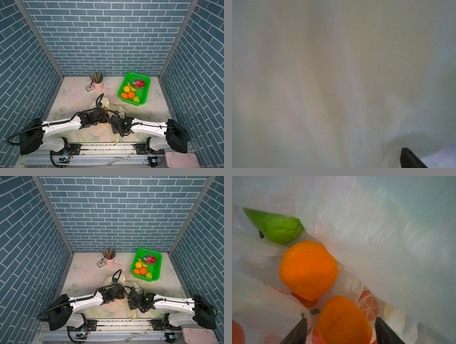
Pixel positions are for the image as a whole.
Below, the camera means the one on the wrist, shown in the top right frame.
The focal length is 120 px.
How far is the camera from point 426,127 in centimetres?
12.5

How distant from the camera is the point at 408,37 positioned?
0.124 m

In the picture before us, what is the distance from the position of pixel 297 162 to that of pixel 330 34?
0.369ft

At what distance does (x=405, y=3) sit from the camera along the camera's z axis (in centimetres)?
12.1

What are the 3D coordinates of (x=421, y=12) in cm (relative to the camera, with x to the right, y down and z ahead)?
(7.8, -6.7, 12.0)

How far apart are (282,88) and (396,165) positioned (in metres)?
0.153

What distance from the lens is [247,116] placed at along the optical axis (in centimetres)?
15.5

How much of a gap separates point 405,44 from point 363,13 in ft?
0.171

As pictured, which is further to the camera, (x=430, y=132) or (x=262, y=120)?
(x=262, y=120)

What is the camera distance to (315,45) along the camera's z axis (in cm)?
13.8

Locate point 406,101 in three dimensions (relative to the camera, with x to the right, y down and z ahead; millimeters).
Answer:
(67, 17, 128)

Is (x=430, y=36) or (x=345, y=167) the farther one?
(x=345, y=167)

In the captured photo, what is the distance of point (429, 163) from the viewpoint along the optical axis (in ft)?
0.424

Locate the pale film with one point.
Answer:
(324,65)

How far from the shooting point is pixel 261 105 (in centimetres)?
15.2

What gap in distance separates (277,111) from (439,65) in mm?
185

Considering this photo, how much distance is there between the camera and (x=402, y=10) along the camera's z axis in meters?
0.122
